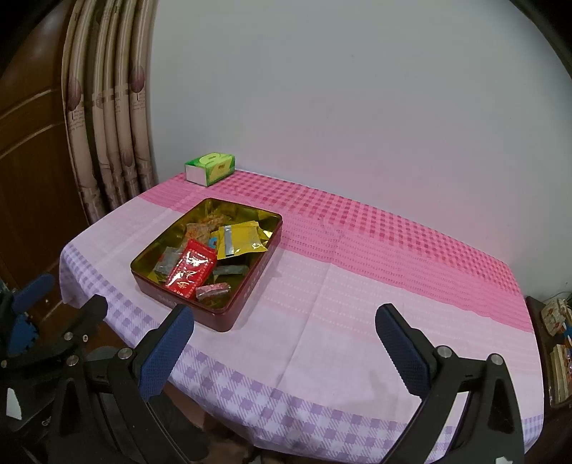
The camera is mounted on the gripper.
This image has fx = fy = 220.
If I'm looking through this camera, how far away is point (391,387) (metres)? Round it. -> 0.22 metres
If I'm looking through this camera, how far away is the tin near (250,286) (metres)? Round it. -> 0.32 metres
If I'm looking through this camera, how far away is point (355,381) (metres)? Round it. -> 0.23 metres
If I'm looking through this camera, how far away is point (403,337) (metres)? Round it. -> 0.08 metres
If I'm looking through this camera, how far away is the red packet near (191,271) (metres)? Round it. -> 0.30 metres
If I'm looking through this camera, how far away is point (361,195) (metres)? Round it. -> 0.60 metres
